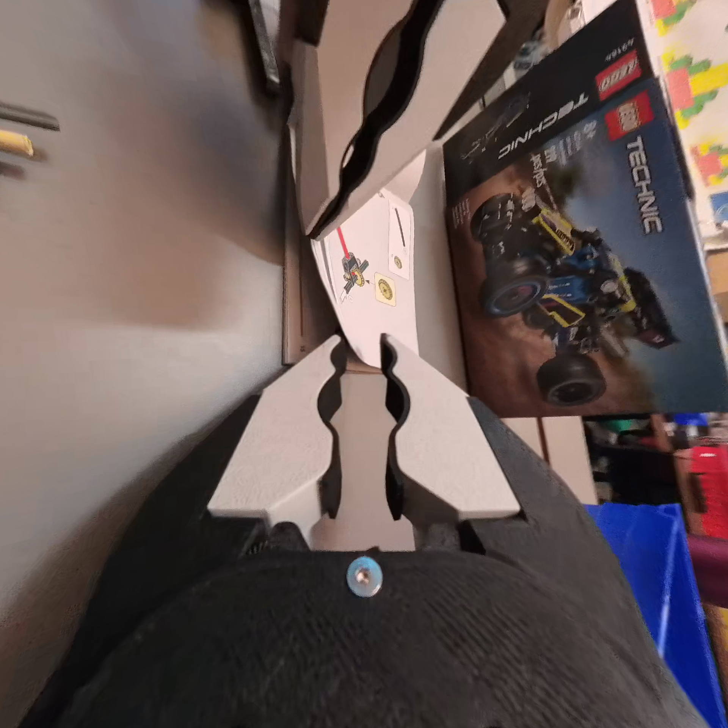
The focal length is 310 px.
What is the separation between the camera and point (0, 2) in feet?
0.33

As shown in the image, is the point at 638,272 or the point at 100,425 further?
the point at 638,272

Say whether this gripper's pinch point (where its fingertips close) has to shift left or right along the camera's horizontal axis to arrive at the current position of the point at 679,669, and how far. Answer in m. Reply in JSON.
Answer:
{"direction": "right", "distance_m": 0.272}

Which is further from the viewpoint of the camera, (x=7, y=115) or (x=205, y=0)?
(x=205, y=0)

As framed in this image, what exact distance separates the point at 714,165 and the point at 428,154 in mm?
229

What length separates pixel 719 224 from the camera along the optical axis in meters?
0.23

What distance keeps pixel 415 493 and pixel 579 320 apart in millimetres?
189

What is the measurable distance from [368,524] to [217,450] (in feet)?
0.39

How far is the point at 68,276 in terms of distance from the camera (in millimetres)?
101

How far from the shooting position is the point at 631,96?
0.594 feet

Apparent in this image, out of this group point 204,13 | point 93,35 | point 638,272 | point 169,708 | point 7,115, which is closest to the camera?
point 169,708

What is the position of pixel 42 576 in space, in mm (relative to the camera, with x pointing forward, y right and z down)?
(87, -91, 60)

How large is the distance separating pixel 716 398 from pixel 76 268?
284mm

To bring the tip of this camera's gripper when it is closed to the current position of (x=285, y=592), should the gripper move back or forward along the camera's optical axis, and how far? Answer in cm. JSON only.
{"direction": "back", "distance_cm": 10.5}

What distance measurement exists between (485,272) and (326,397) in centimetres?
20.1

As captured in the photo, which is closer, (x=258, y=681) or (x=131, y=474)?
(x=258, y=681)

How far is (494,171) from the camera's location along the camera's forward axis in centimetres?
24.3

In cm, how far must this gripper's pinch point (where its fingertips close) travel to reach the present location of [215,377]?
7.0

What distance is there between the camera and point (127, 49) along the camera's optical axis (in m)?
0.12

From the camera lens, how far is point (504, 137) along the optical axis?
0.24 meters

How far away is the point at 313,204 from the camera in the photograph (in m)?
0.13

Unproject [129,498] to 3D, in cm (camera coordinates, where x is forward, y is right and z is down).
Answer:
(10.2, -7.8, 4.5)

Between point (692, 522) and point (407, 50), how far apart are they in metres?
1.71

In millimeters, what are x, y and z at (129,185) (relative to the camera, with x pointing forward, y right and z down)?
(116, -89, -68)

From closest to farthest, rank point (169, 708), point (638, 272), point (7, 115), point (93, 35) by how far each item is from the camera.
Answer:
point (169, 708)
point (7, 115)
point (93, 35)
point (638, 272)

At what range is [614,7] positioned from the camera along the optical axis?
192 mm

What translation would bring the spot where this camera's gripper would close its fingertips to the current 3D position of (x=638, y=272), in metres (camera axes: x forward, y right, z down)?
(0.024, 0.159, -0.038)
